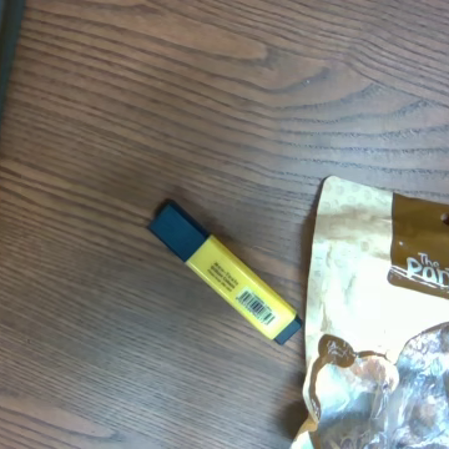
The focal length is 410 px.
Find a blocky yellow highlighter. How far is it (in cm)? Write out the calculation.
Location: (182, 235)
Edges: (158, 212), (292, 334)
Span in the image = sqrt((292 - 158)^2 + (334 - 212)^2) = 181 px
True span ≈ 11.4 cm
Depth = focal length * true span / span in the image = 410 * 11.4 / 181 = 25.8 cm
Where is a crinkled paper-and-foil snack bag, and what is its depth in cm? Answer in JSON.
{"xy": [438, 276], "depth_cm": 22.4}
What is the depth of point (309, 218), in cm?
26.0
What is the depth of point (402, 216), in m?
0.244
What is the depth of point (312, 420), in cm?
26.0
